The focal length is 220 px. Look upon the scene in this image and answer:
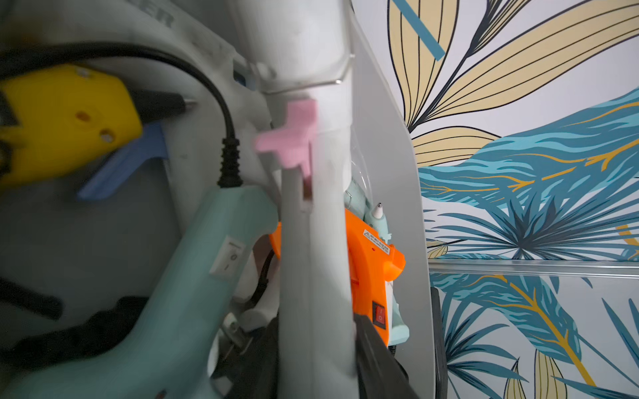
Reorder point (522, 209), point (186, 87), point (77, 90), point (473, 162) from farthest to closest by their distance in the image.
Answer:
point (522, 209) → point (473, 162) → point (186, 87) → point (77, 90)

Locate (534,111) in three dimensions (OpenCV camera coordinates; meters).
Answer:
(0.269, -0.102, 0.278)

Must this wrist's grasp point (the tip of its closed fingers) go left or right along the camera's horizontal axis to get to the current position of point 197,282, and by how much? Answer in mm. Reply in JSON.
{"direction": "left", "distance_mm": 44}

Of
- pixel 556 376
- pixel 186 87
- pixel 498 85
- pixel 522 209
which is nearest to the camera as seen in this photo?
pixel 186 87

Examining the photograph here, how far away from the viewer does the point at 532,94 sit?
0.855 ft

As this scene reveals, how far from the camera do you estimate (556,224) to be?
1.567ft

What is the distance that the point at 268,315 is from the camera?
0.348 ft

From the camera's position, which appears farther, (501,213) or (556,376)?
(556,376)

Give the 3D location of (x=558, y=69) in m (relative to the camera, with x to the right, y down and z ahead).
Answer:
(0.252, -0.127, 0.235)

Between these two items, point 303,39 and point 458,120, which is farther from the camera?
point 458,120

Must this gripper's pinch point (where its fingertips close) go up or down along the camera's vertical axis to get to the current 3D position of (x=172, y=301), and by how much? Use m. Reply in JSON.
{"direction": "up", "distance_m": 0.017}

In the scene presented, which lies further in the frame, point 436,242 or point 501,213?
point 436,242

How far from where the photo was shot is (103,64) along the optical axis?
0.077 metres

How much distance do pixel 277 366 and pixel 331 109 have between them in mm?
85

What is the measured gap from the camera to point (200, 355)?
0.276ft

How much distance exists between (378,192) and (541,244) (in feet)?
1.687

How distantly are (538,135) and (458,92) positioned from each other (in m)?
0.141

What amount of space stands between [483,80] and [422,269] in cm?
24.0

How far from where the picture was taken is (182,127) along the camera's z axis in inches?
4.01

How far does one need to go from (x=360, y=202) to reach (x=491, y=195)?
33.9cm

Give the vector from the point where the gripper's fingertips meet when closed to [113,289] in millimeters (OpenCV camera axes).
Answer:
(-89, -13, 2)

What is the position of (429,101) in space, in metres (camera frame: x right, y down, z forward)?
(0.142, -0.117, 0.287)

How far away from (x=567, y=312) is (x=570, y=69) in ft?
2.127

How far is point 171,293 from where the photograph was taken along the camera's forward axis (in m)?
0.078

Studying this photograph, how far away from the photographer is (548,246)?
0.562 metres

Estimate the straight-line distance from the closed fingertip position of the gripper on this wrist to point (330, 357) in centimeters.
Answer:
2.8

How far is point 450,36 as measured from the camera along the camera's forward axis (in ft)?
0.737
